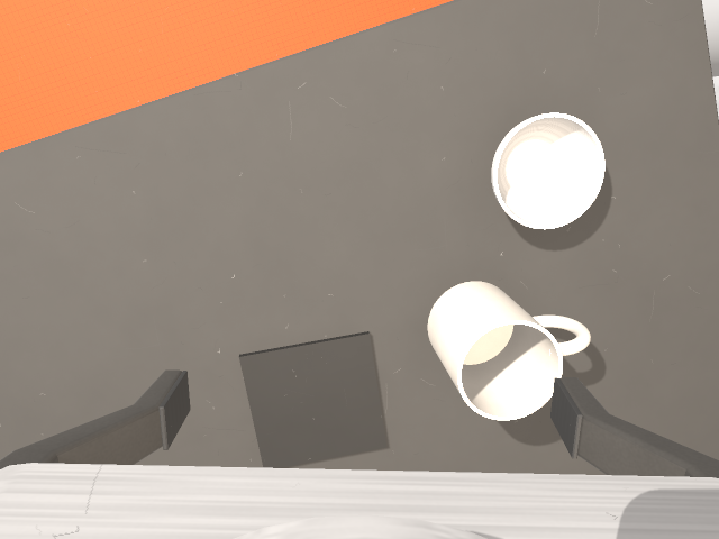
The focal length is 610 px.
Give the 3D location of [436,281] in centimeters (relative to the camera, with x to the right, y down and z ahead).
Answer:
(6.3, 1.0, 50.0)

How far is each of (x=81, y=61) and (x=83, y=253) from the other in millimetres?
755

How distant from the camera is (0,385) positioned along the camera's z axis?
0.483 m

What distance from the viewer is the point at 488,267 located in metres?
0.502

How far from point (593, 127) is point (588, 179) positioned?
0.046 m

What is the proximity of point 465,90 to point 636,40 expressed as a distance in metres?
0.137

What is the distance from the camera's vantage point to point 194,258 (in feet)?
1.552

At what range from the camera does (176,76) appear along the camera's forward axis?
1093 mm

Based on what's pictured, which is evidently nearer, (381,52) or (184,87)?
(381,52)

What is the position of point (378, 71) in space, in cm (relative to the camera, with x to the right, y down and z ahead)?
(1.4, -14.7, 45.2)

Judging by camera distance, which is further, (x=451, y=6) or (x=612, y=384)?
(x=612, y=384)

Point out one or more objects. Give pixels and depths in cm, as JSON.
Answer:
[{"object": "mug", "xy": [503, 355], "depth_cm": 51.2}, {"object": "bowl", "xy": [547, 171], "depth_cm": 48.2}, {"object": "tile", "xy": [314, 400], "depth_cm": 51.0}]

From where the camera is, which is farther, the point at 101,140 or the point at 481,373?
the point at 481,373

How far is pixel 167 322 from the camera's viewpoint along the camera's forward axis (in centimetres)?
48.4

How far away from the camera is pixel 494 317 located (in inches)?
16.68

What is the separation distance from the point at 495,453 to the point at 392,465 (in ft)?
0.310

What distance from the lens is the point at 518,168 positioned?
47.9 cm

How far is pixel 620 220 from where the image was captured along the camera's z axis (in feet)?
1.654
